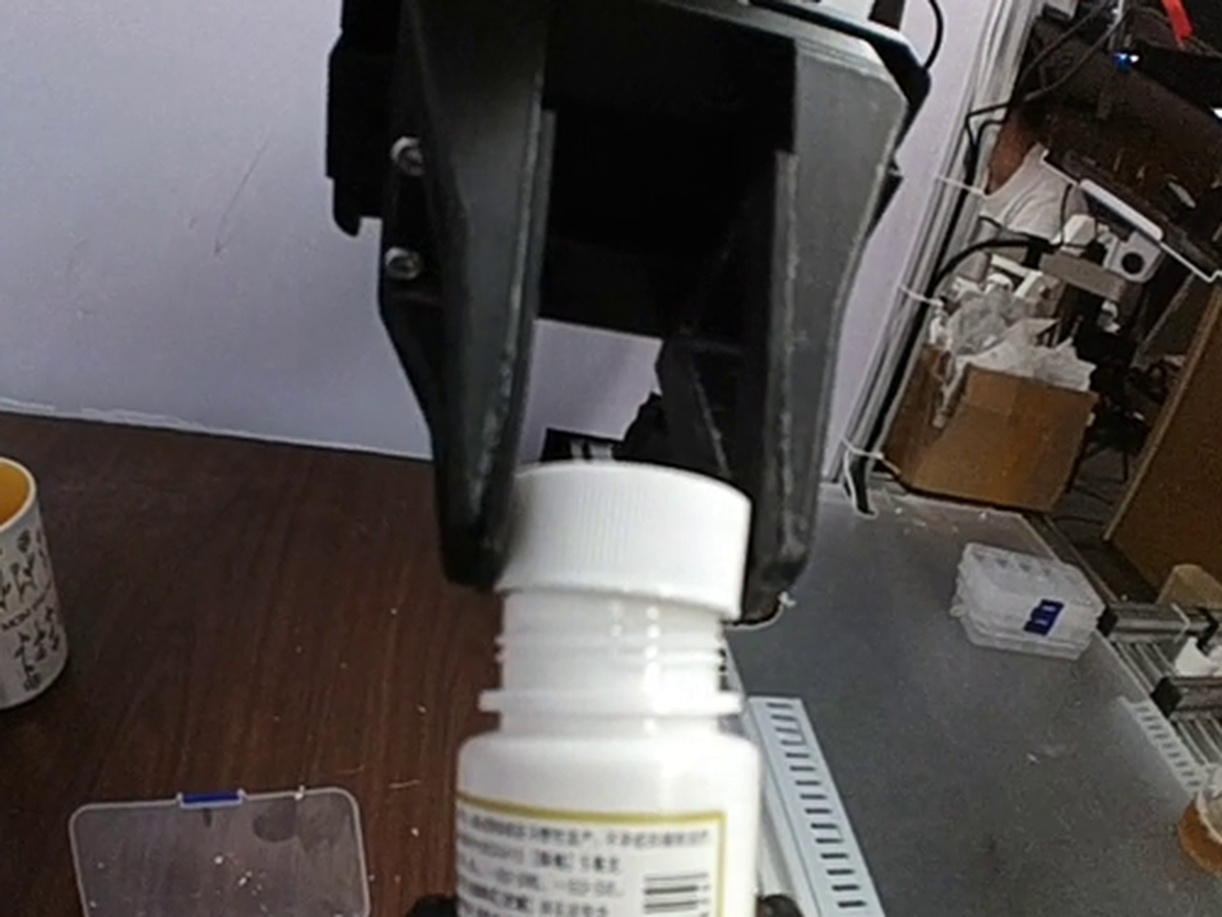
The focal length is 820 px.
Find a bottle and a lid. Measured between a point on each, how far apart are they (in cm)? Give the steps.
Bottle: at (607, 803), depth ≈ 7.2 cm
Lid: at (216, 864), depth ≈ 30.9 cm
Offset in the image plane ≈ 20.7 cm
Depth offset = 30.9 − 7.2 = 23.7 cm
Distance = √(offset in the image plane² + depth offset²) = √(20.7² + 23.7²) = 31.5 cm
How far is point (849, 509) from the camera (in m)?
0.79
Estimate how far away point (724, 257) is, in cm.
13.1
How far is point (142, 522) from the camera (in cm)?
54.7
